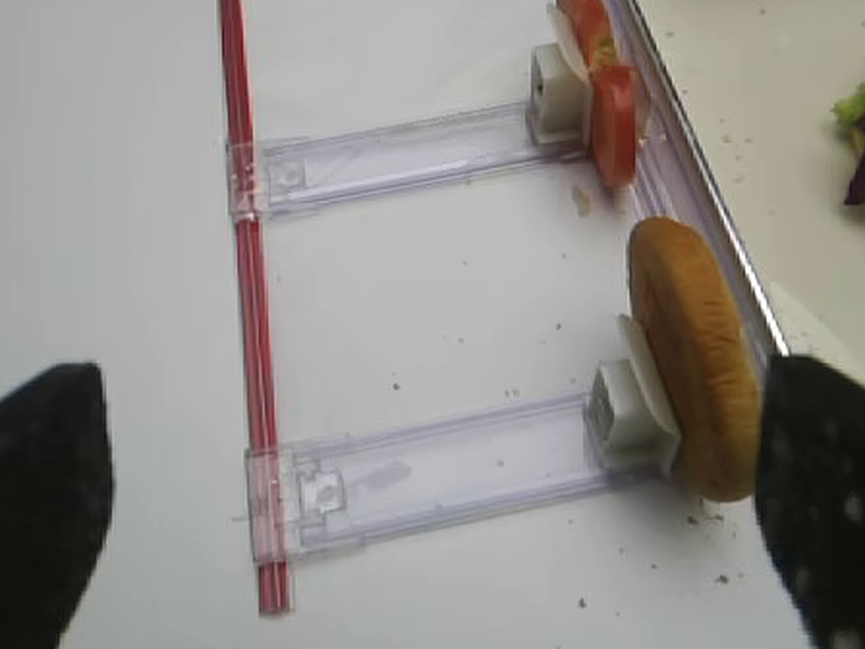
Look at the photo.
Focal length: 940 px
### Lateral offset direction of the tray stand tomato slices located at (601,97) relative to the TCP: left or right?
right

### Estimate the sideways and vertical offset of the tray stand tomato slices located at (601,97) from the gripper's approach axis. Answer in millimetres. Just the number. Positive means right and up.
(67, -22)

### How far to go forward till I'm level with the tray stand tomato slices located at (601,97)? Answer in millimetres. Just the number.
243

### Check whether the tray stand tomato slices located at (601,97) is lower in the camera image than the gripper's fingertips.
no

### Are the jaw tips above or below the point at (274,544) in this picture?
above

